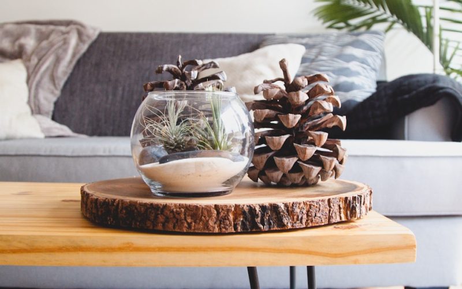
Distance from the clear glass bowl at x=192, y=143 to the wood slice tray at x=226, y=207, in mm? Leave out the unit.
106
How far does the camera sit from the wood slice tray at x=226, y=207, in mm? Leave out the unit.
992
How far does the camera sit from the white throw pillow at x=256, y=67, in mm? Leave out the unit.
1951
